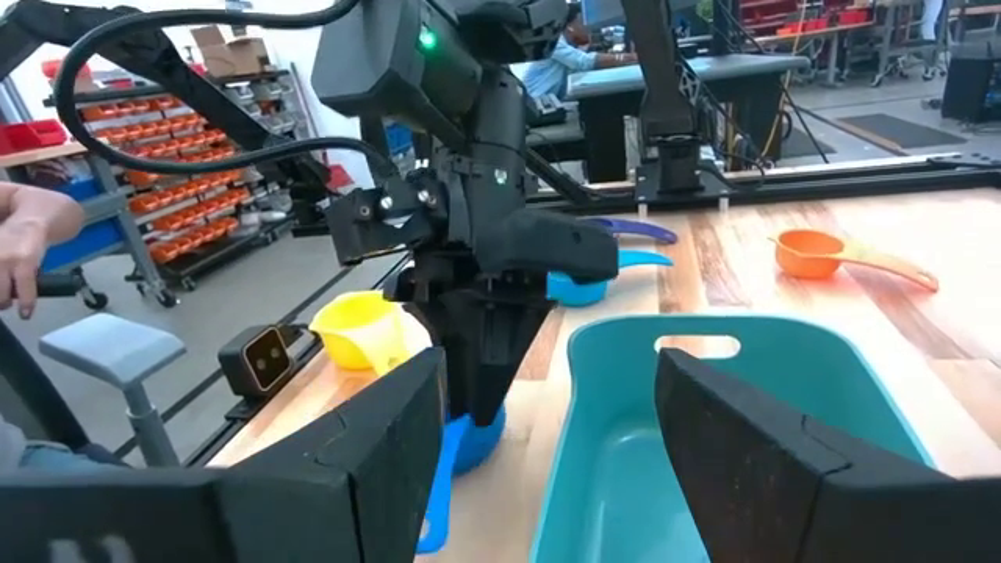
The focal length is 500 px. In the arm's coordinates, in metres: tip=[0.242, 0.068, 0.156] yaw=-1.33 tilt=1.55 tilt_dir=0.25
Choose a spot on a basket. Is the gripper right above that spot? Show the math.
Basket: pixel (798, 388)
Spot straight below the gripper: below the picture
Error right in the picture ≈ 0.132 m
Error up in the picture ≈ 0.144 m
Picture right, in the arm's axes = (cos(yaw), sin(yaw)) = (cos(-1.33), sin(-1.33)) = (0.238, -0.971)
Picture up, in the arm's axes = (-sin(yaw), cos(yaw)) = (0.971, 0.238)
Move = error right × picture right + error up × picture up = 0.132 × (0.238, -0.971) + 0.144 × (0.971, 0.238) = (0.171, -0.094) m
Goal = tip + move = (0.242, 0.068) + (0.171, -0.094) = (0.413, -0.026) m
Distance to move = √(0.171² + (-0.094)²) = 0.195 m
Lined up (within 0.02 m)? 0.195 ≥ 0.02, so no
